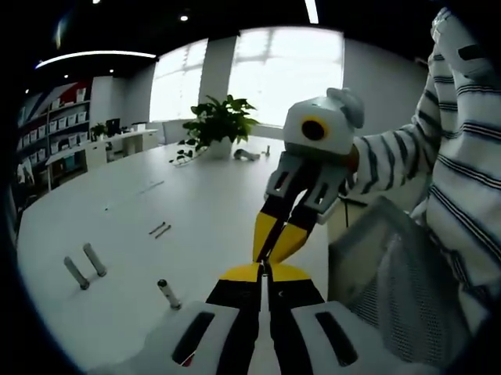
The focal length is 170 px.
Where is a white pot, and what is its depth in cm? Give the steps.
Location: (220, 150)
Opposite edges: (208, 148), (231, 148)
Size in the image = 231 - 208 = 23 px
Physical size: about 13.0 cm
Depth = focal length * physical size / size in the image = 170 * 13.0 / 23 = 96.1 cm
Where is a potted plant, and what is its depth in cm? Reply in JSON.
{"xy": [223, 123], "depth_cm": 81.5}
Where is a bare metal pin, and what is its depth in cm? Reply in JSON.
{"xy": [162, 284], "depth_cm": 14.7}
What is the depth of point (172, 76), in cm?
268.0
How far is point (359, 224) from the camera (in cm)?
28.8
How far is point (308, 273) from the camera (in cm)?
27.1
